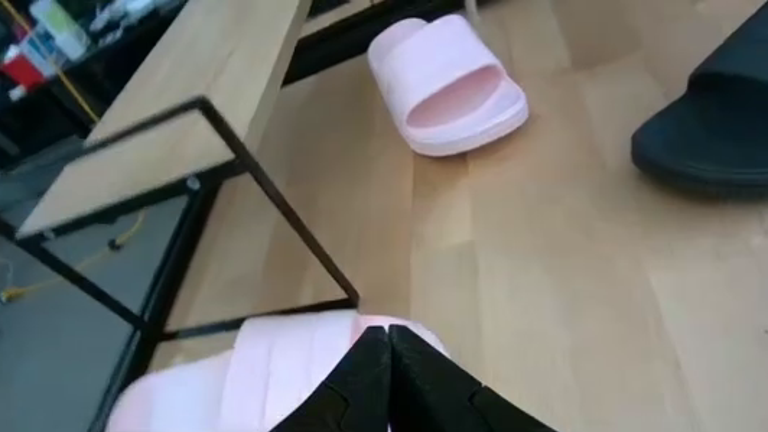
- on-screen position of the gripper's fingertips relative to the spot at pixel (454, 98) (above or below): below
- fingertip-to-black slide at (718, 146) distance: 260 millimetres
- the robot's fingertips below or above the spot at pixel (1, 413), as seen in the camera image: above
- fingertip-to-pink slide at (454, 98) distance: 329 millimetres
